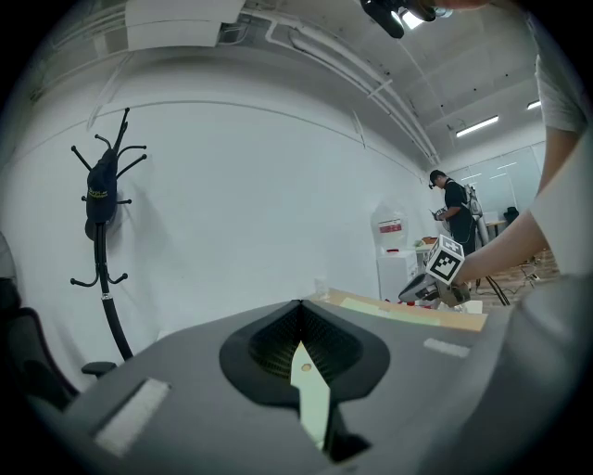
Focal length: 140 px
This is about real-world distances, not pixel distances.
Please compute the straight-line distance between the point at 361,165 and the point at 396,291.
about 126.5 centimeters

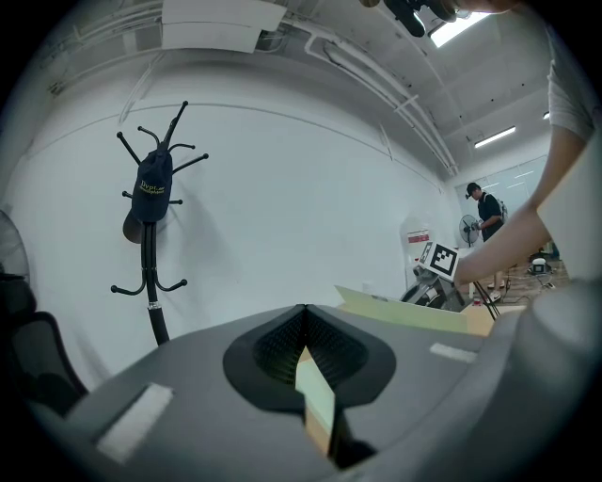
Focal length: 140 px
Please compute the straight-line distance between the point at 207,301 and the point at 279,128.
about 111.0 centimeters

